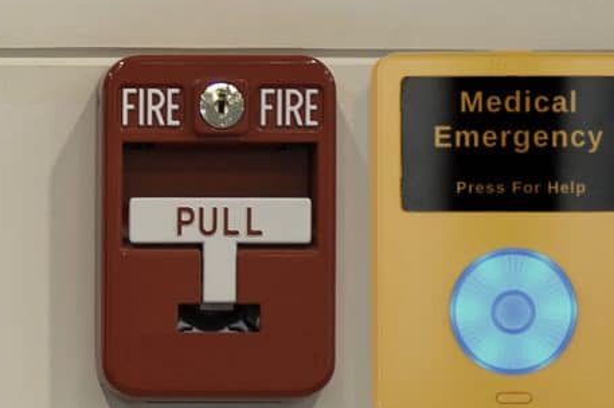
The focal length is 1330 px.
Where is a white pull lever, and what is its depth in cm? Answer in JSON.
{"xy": [221, 231], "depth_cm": 50.8}
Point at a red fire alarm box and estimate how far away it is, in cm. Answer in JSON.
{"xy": [219, 226], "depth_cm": 50.8}
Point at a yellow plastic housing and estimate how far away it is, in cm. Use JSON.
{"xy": [466, 236], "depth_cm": 52.4}
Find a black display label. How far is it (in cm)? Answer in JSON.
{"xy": [513, 141], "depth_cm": 52.5}
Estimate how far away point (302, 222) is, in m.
0.513
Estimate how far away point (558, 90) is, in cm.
52.6
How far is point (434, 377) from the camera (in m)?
0.527
